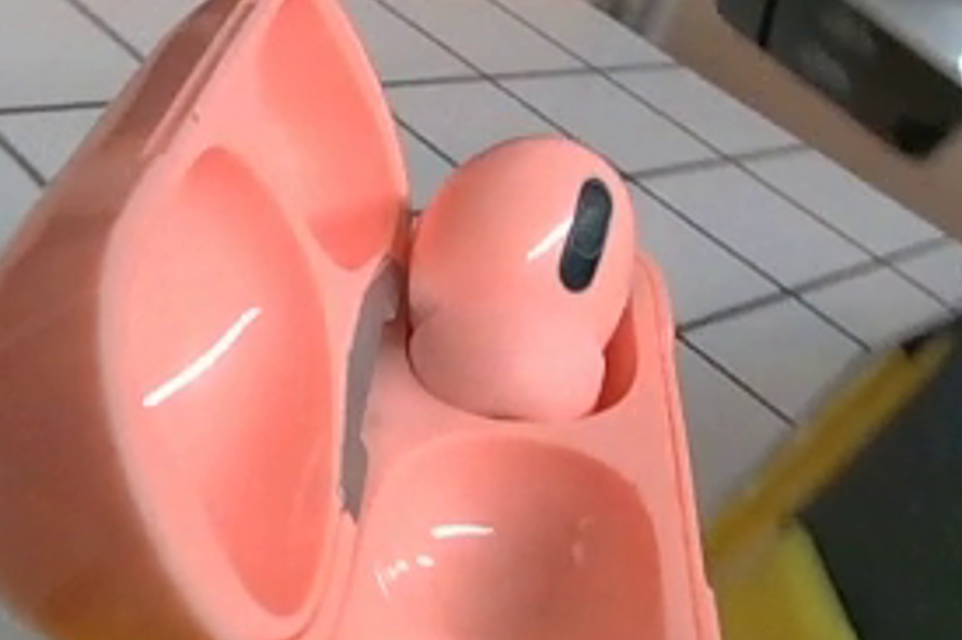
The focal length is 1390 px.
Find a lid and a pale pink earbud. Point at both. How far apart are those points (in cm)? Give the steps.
Lid: at (138, 393), depth ≈ 5.5 cm
Pale pink earbud: at (526, 239), depth ≈ 8.6 cm
Gap across the image ≈ 1.9 cm
Depth gap = 8.6 − 5.5 = 3.1 cm
Distance = √(gap across the image² + depth gap²) = √(1.9² + 3.1²) = 3.6 cm
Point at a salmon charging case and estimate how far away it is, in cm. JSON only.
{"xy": [411, 571], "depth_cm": 7.1}
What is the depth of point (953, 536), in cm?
14.7
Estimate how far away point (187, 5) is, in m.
0.673
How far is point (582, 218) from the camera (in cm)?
8.8
